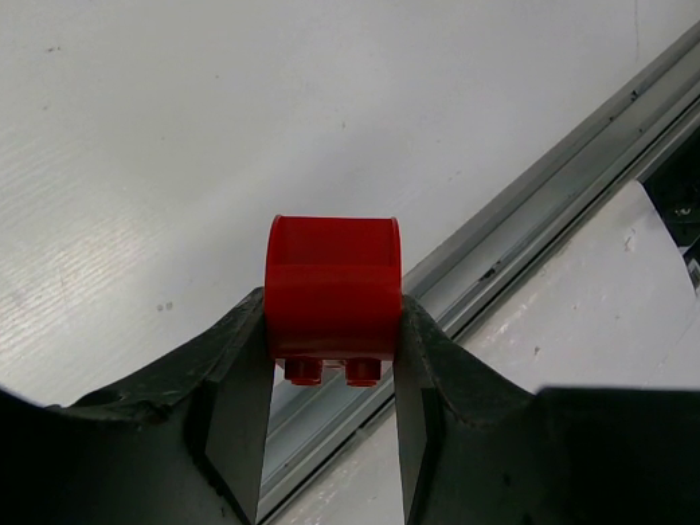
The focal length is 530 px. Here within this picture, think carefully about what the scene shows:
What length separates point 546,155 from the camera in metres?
0.417

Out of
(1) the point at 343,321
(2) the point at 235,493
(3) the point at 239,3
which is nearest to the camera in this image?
(2) the point at 235,493

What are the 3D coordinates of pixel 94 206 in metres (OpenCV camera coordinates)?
(-0.147, -0.033, 0.302)

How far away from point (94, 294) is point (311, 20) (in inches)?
8.69

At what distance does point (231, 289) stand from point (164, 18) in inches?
6.70

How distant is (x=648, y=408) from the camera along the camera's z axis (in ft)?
0.108

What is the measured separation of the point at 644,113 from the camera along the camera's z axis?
0.472m

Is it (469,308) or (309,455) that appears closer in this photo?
(309,455)

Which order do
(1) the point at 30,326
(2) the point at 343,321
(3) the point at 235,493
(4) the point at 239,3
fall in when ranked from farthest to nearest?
1. (4) the point at 239,3
2. (1) the point at 30,326
3. (2) the point at 343,321
4. (3) the point at 235,493

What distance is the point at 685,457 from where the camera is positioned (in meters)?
0.031

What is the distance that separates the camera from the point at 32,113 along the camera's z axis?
0.291 m

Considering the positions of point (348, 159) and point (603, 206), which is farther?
point (603, 206)

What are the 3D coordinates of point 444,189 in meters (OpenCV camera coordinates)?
(0.069, -0.053, 0.383)

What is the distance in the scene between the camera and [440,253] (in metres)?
0.384

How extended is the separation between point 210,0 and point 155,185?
122 millimetres

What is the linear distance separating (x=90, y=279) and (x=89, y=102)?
0.102 meters

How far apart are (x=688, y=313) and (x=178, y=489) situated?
0.519 m

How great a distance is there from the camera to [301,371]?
137 millimetres

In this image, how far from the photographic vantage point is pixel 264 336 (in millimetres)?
124

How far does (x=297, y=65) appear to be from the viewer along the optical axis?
1.128ft

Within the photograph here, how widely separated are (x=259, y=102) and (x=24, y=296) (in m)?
0.177

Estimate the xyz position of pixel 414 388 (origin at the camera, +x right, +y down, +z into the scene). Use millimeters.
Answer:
(11, 22, 91)

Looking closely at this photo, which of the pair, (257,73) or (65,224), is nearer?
(65,224)
